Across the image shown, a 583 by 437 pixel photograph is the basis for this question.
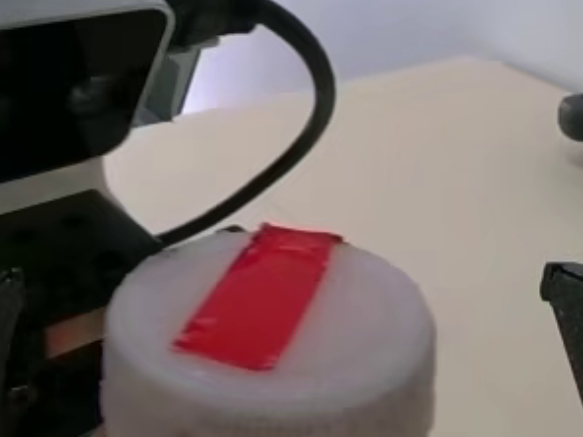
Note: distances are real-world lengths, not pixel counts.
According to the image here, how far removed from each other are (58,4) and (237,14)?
50 mm

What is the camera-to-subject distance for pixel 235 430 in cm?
8.2

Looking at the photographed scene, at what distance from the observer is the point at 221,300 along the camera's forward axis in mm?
96

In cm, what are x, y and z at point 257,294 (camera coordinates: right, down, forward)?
(-0.5, 1.0, 9.8)

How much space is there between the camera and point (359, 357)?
89 mm

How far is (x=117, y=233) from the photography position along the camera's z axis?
16.3 cm

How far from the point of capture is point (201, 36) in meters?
0.16

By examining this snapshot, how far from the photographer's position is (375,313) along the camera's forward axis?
3.77 inches

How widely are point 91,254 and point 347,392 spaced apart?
0.287 feet

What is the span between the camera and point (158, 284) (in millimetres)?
103

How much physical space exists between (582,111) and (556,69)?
192 millimetres

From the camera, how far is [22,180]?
152mm

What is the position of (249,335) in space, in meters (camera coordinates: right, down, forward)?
(-0.005, 0.014, 0.090)

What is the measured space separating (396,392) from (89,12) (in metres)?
0.08

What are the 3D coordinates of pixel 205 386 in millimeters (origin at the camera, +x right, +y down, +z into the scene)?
(-9, 18, 83)

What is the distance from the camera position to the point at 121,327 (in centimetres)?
9.3
